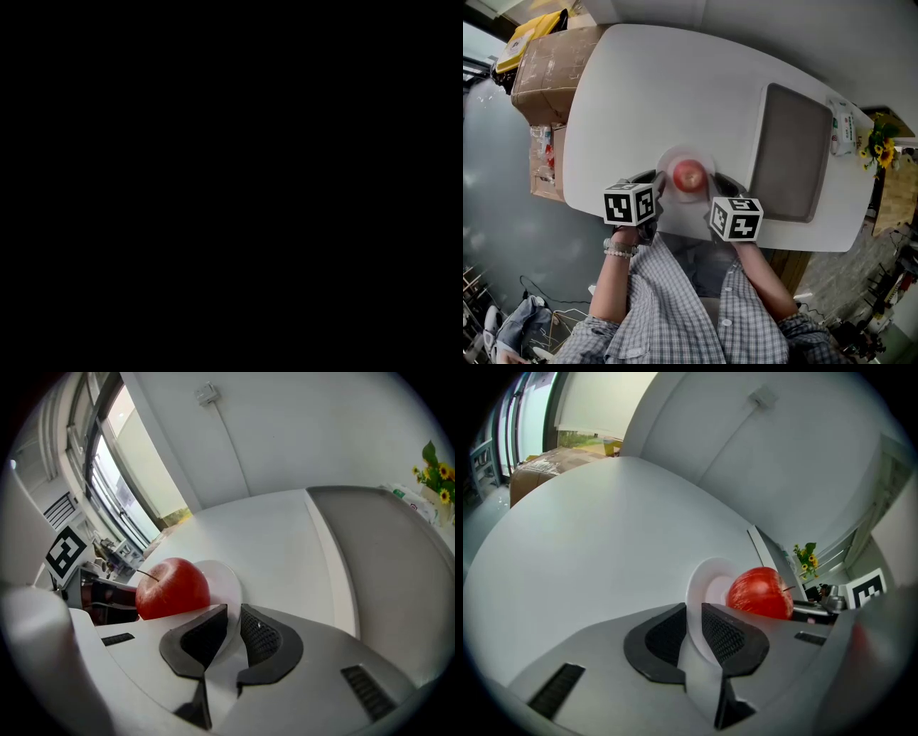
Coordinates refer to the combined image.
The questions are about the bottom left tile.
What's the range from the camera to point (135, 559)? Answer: approx. 231.2 centimeters
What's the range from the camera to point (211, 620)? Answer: approx. 7.8 centimeters
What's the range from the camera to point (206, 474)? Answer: approx. 45.1 centimeters
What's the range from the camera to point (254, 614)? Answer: approx. 8.3 centimeters
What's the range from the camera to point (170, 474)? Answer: approx. 46.8 centimeters
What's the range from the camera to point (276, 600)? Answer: approx. 10.8 centimeters
